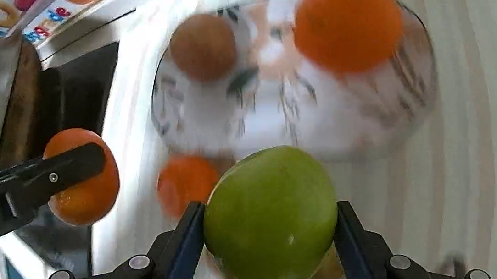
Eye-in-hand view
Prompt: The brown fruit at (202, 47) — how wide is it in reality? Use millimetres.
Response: 60 millimetres

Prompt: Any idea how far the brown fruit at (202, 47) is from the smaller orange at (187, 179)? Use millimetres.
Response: 115 millimetres

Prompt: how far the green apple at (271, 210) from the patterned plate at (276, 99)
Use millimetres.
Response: 174 millimetres

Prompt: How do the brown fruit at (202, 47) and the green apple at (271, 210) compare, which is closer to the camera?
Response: the green apple

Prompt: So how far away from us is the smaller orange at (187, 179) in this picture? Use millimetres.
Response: 226 millimetres

